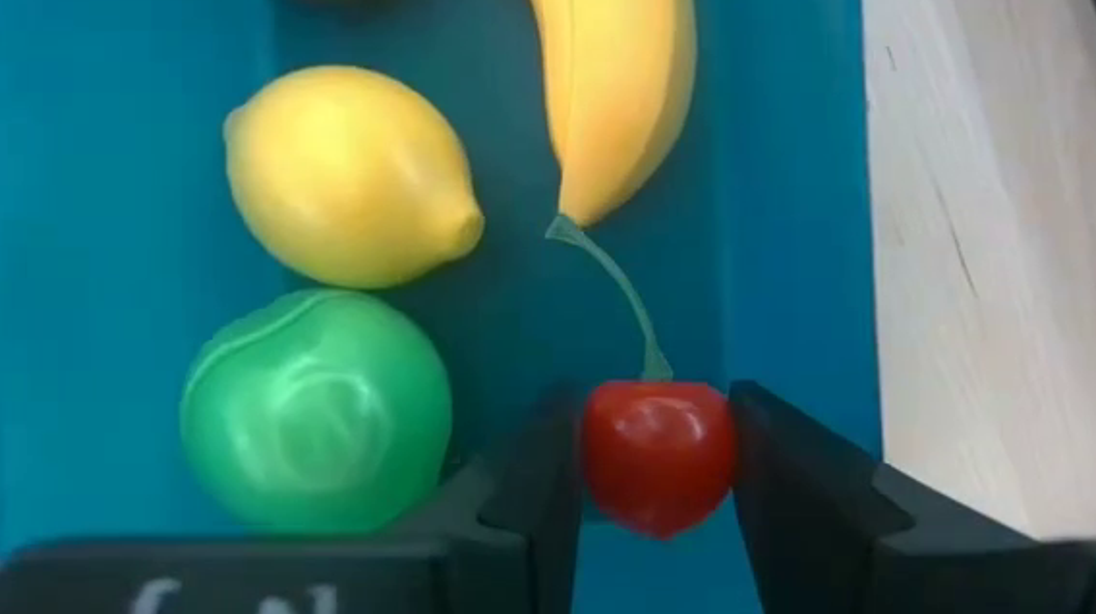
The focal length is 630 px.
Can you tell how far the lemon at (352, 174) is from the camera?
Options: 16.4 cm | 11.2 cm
11.2 cm
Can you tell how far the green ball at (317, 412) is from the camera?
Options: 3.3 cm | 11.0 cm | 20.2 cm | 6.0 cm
11.0 cm
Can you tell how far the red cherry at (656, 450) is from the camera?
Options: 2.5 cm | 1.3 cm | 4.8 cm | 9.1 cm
9.1 cm
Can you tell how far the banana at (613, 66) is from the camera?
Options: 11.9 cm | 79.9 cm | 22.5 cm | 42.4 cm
11.9 cm
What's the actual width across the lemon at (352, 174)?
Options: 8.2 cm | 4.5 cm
4.5 cm
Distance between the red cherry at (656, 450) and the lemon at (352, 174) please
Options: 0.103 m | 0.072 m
0.072 m
